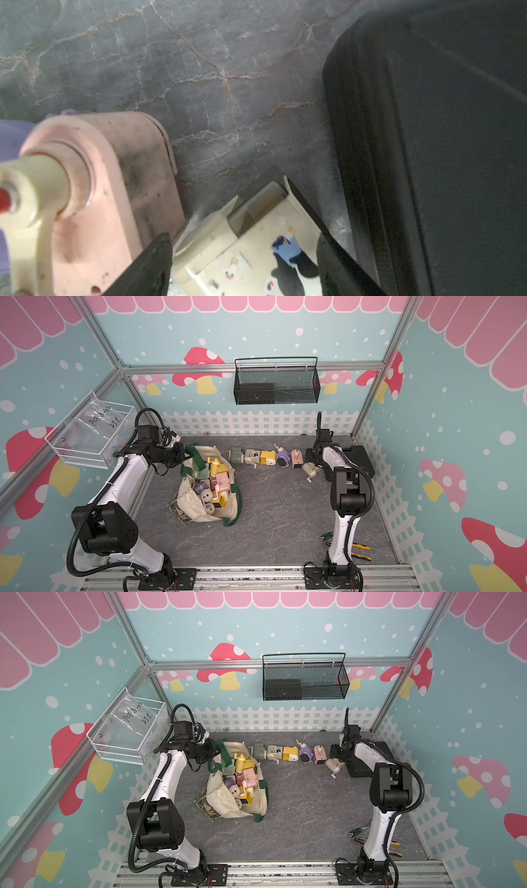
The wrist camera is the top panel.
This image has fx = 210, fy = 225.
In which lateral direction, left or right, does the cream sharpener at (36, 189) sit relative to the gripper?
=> left
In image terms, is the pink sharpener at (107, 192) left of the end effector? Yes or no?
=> yes
